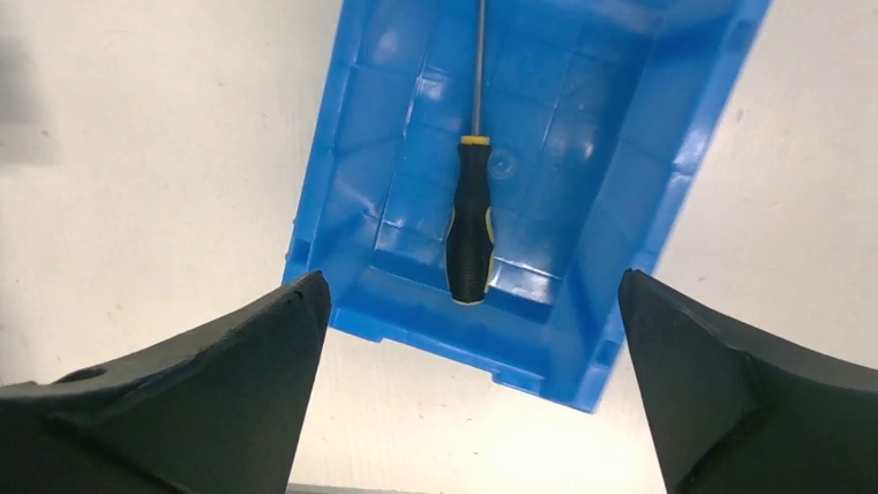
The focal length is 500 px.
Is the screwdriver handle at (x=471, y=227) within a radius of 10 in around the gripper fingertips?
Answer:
yep
